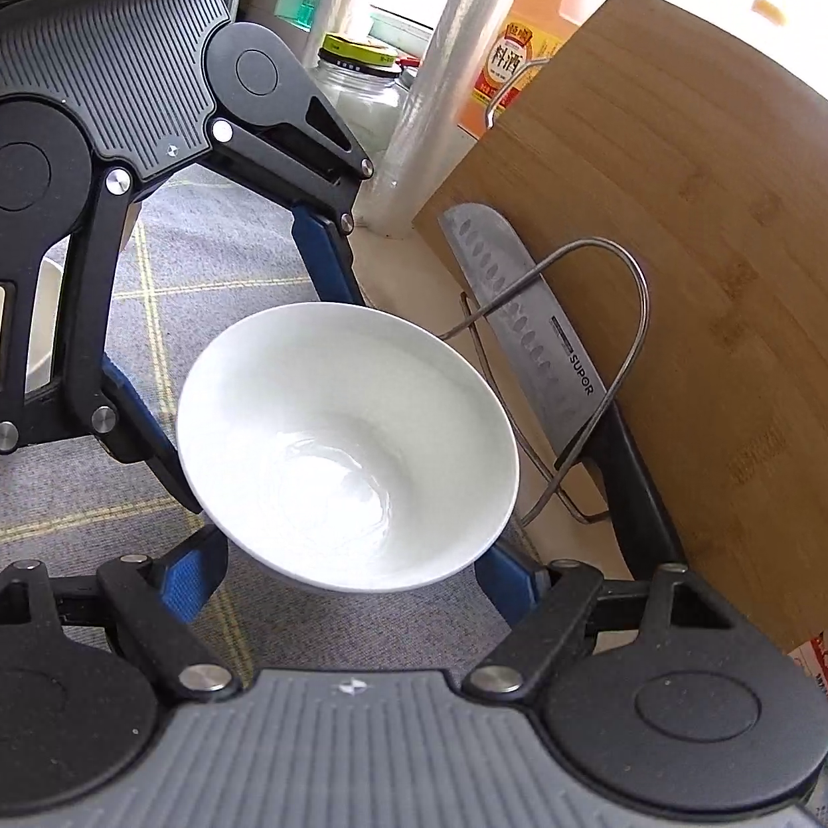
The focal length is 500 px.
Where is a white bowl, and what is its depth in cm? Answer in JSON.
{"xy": [341, 442], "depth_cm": 18.1}
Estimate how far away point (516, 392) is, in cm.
32.8
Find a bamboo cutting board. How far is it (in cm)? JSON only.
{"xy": [662, 137], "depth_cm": 19.8}
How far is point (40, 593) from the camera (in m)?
0.074
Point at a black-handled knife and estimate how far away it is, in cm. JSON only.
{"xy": [559, 380], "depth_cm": 24.4}
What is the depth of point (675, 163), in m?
0.194
